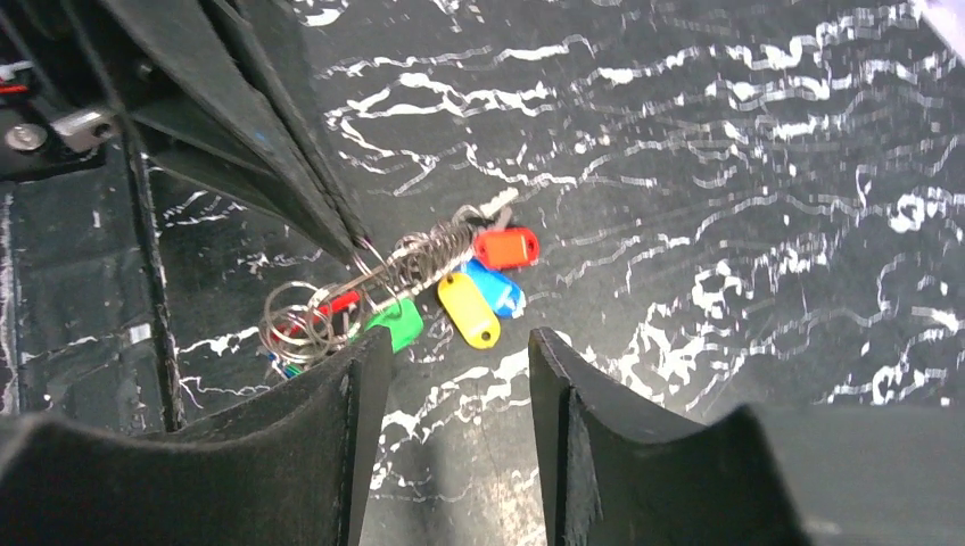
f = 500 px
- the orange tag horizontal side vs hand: Right
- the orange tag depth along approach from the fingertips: 5 in
